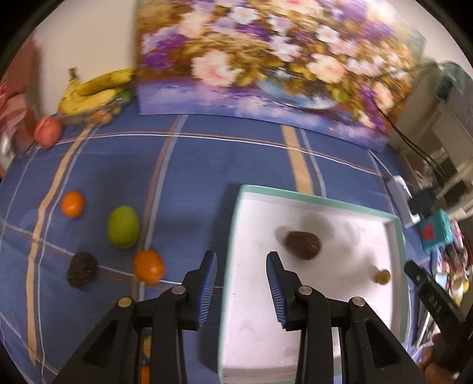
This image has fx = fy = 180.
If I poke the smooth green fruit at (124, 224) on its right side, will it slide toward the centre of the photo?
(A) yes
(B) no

(B)

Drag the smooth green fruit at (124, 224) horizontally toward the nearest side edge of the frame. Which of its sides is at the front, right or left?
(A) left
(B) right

(A)

